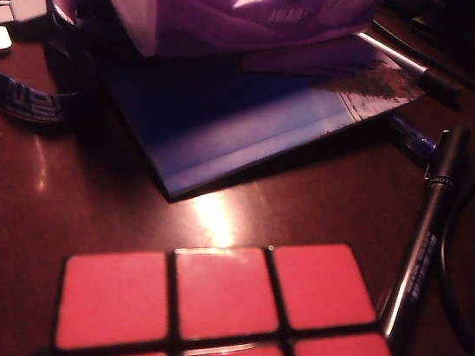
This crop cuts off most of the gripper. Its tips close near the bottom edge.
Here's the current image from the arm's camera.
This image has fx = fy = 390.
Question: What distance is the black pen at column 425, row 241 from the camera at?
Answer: 16.1cm

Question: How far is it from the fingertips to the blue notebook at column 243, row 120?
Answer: 11.7cm

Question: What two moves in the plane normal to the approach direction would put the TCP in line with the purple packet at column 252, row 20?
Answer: Right by 0.8cm, up by 5.6cm

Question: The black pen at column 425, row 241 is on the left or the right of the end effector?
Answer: Right

